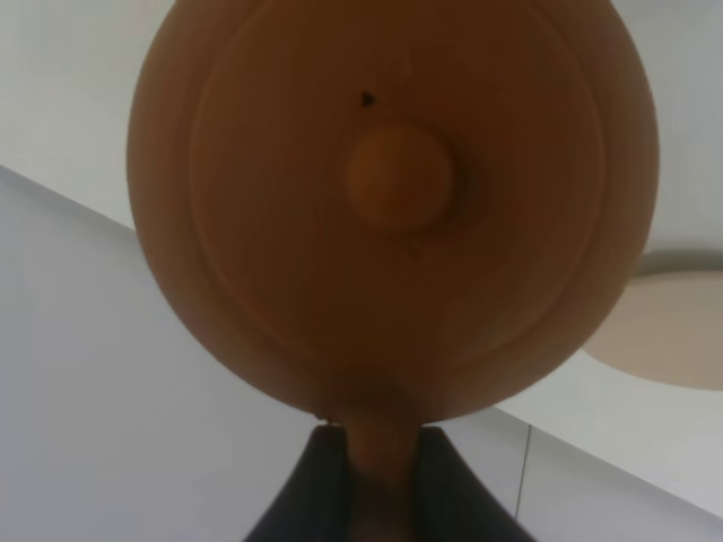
Q: What is the depth value of the point at x=92, y=351 in centimetres? Leave out the unit.
A: 35.2
Q: What is the depth value of the point at x=234, y=435 in centimetres? Leave out the unit.
A: 39.2
Q: What is the depth value of the point at x=676, y=410 in centimetres? Leave out the unit.
A: 37.1
Q: What is the depth value of the point at x=78, y=525 in centimetres? Leave out the unit.
A: 37.1
